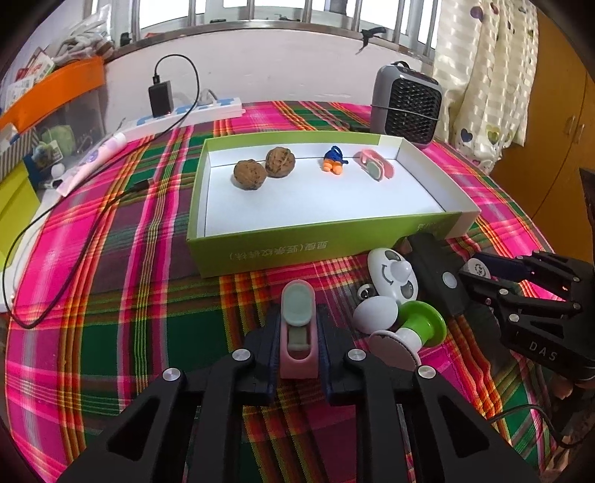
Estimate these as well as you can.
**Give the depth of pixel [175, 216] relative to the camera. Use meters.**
0.175

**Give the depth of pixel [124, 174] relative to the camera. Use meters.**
0.221

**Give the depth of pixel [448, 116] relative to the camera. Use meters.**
0.541

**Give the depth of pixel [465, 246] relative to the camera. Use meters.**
0.178

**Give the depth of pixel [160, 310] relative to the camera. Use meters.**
0.122

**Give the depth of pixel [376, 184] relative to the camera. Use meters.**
0.225

